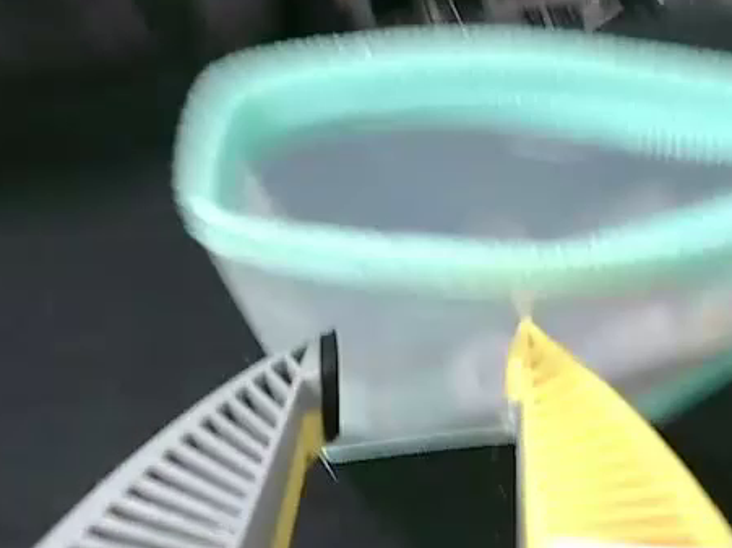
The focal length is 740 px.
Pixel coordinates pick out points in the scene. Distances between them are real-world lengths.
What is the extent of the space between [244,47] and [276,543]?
0.589 meters

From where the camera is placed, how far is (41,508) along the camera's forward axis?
0.300 m

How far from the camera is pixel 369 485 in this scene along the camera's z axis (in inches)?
11.40

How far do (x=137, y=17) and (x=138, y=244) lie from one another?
0.856ft

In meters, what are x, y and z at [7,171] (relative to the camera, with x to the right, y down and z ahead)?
(-0.209, -0.060, 0.431)

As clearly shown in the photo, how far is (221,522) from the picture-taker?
0.282ft

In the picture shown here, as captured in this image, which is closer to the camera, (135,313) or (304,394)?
(304,394)

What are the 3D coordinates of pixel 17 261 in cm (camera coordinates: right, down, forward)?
(-18.0, -0.7, 38.4)

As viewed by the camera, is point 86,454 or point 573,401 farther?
point 86,454

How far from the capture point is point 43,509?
29.9 centimetres

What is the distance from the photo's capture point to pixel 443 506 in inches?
11.13

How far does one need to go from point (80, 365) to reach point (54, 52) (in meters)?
0.319

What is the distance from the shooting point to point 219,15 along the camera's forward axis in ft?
1.951

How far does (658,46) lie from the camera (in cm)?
44.3

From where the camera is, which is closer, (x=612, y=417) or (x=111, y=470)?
(x=612, y=417)

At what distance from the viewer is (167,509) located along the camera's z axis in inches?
3.44

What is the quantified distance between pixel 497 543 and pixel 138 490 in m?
0.210

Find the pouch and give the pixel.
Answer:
[521,196]
